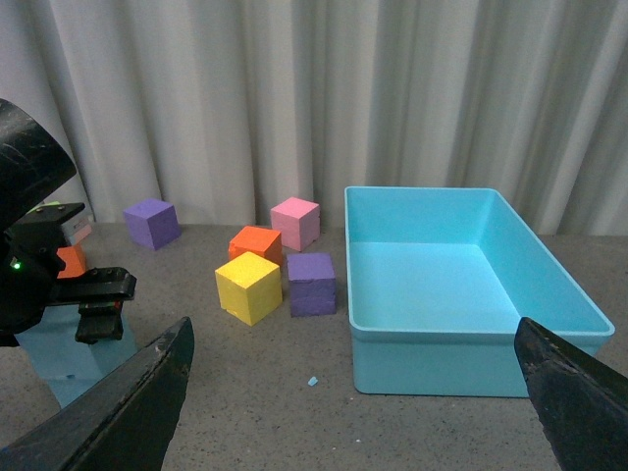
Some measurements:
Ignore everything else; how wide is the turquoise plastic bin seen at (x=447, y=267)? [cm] 27.8
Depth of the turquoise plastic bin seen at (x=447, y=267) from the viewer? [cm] 60.2
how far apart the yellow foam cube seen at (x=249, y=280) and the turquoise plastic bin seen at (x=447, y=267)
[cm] 31.2
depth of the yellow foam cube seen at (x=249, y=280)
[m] 0.475
